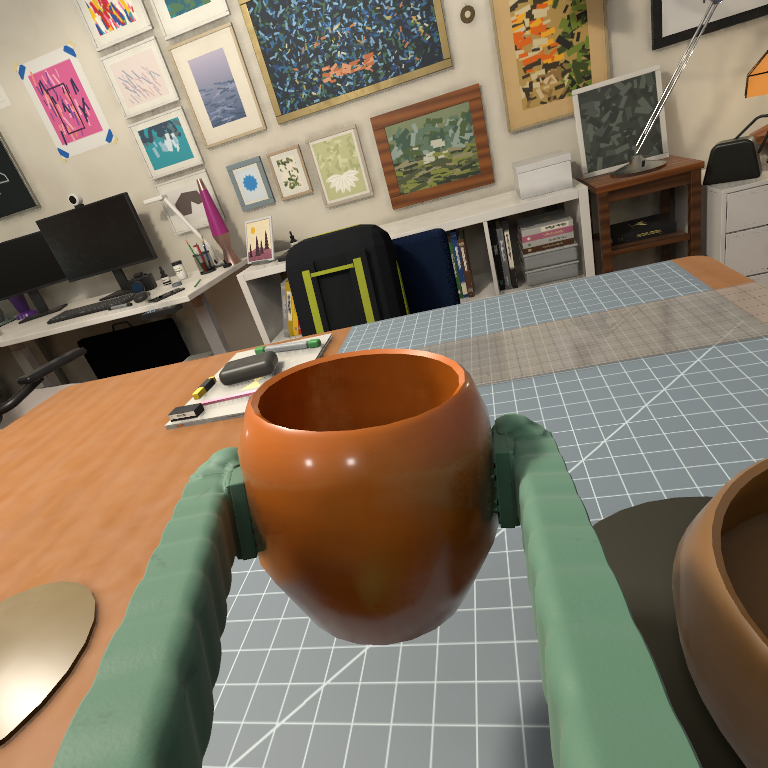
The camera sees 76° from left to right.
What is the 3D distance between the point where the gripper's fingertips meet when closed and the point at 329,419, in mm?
42

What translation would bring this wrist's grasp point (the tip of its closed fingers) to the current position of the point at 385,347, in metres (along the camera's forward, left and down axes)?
(0.607, -0.007, -0.105)

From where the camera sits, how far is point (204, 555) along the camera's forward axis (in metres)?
0.141

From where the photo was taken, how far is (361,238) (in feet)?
4.148

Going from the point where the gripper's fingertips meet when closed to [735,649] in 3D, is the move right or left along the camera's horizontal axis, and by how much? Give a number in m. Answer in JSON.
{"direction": "right", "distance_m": 0.133}

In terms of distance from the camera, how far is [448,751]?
271mm

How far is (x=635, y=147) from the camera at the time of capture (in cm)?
200.9

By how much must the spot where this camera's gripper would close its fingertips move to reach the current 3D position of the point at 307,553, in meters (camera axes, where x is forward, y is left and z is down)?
(-0.058, 0.023, 0.018)

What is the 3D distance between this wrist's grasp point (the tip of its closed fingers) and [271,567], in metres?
0.063

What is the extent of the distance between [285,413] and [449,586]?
0.358 feet

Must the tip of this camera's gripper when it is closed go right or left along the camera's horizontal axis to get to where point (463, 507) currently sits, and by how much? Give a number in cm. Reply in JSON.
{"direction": "right", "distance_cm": 3.3}

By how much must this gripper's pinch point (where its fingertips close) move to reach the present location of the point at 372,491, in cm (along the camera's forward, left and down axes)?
(-7.0, -0.1, -0.7)

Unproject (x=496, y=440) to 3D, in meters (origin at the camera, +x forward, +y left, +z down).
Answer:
(0.204, -0.047, 0.024)

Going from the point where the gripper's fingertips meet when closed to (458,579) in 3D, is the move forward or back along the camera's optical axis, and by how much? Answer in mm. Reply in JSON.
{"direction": "back", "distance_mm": 48}

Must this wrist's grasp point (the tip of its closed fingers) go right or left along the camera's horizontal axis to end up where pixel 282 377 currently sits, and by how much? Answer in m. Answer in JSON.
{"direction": "left", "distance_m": 0.042}

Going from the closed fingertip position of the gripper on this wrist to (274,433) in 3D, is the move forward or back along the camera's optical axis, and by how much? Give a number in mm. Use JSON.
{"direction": "back", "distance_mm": 60}

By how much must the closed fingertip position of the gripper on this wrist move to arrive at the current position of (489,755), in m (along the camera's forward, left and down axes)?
(0.035, -0.062, 0.159)

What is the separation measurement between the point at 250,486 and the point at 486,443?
0.091 metres

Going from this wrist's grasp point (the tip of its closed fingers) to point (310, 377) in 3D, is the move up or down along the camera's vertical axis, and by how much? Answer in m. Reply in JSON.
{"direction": "up", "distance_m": 0.045}

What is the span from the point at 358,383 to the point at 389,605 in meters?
0.112
